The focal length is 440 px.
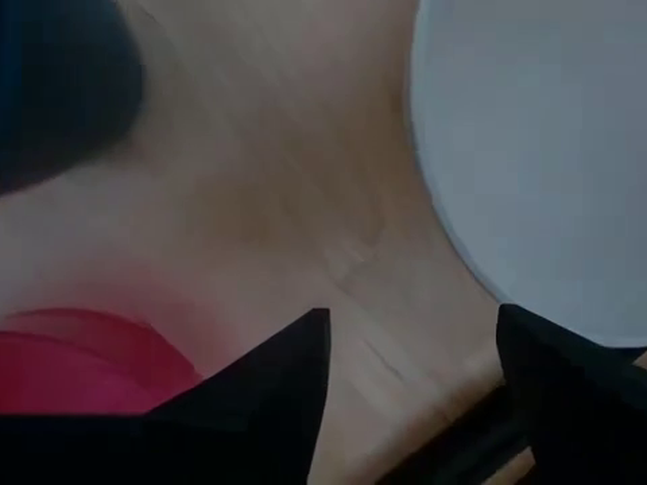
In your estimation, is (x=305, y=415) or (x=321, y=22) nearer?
(x=305, y=415)

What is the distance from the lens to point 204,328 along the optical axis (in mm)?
185

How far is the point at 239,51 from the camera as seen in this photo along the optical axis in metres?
0.169

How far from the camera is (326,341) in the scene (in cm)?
9.6

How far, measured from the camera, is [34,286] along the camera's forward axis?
6.98 inches

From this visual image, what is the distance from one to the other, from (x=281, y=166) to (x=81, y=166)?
0.237ft

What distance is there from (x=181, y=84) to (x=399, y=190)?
93mm

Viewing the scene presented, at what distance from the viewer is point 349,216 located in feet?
0.600

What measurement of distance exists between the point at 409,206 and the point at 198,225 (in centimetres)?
8.6

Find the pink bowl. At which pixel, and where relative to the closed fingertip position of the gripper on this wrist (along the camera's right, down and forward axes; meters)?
[57, 357], offset (-0.122, 0.025, 0.069)

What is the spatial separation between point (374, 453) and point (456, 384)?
50 mm

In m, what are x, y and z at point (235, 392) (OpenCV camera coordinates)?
(-0.012, 0.021, 0.064)

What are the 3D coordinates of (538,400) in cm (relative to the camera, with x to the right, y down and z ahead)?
(4.1, 3.0, 7.9)

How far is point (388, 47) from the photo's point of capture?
6.83 inches

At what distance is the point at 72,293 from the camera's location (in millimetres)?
179

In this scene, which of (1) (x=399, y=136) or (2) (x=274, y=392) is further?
(1) (x=399, y=136)

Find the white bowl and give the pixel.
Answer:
(609, 148)

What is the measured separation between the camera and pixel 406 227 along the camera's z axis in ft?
0.610
